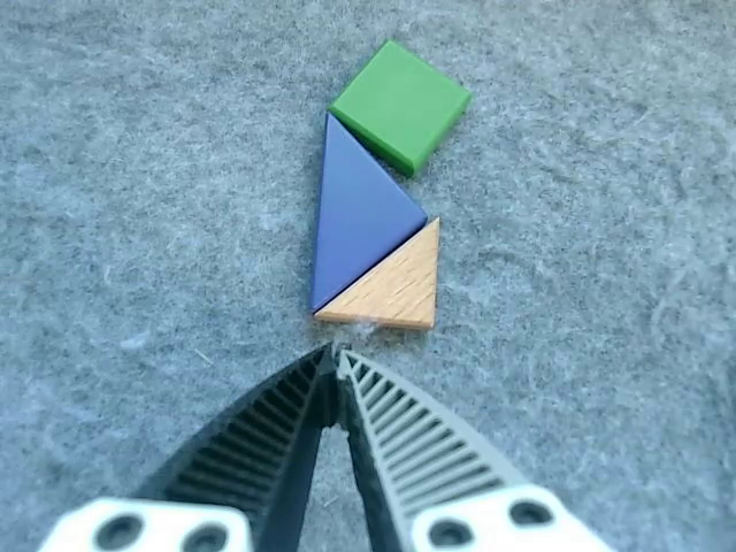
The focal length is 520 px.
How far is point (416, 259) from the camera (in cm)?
15.4
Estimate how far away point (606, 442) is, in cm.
15.4
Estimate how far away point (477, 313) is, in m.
0.157
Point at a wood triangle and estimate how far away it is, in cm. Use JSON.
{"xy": [390, 293], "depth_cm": 15.2}
